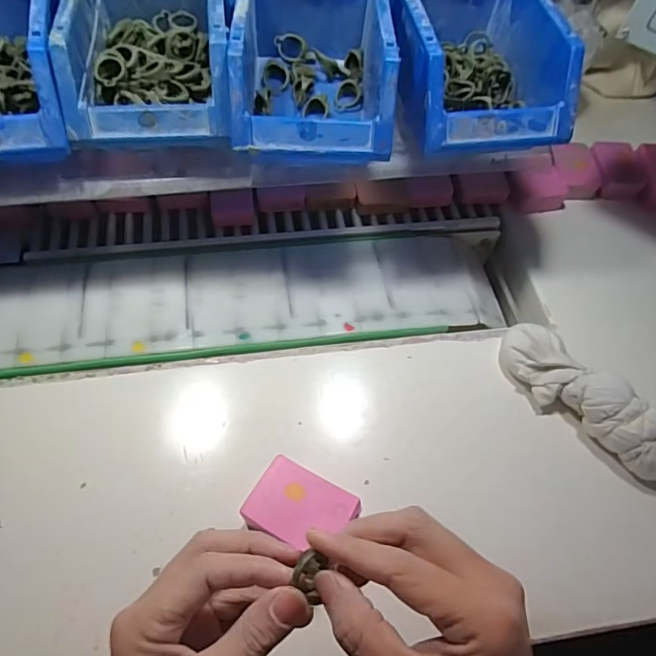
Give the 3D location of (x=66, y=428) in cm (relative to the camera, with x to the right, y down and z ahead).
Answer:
(-21.6, 8.3, 38.8)

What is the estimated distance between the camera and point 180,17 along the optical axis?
47.0 centimetres

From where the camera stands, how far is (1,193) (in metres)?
0.39

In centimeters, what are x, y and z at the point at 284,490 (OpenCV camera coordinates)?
(-3.2, 11.8, 34.3)

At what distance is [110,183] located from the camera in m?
0.41

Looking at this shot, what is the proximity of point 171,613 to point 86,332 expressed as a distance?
302mm

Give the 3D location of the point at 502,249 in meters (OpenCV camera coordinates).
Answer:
(0.195, -0.085, 0.570)

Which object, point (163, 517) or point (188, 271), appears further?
point (188, 271)

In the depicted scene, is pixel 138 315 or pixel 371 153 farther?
pixel 138 315

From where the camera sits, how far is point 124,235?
514mm

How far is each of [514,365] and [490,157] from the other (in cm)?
18.2

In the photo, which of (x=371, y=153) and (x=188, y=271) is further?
(x=188, y=271)

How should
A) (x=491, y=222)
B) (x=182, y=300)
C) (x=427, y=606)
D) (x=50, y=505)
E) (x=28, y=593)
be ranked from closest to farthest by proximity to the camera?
(x=427, y=606), (x=28, y=593), (x=50, y=505), (x=182, y=300), (x=491, y=222)

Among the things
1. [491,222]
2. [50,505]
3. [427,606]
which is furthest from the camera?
[491,222]

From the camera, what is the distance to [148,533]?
0.35 meters

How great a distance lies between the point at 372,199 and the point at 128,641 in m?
0.46

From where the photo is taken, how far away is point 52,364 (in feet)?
1.36

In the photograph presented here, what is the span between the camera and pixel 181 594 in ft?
0.68

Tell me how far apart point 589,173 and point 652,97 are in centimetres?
25.2

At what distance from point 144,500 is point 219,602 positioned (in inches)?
6.04

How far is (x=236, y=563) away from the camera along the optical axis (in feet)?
0.70

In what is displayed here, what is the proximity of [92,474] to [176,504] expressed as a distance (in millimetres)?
73

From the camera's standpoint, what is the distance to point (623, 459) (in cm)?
40.3
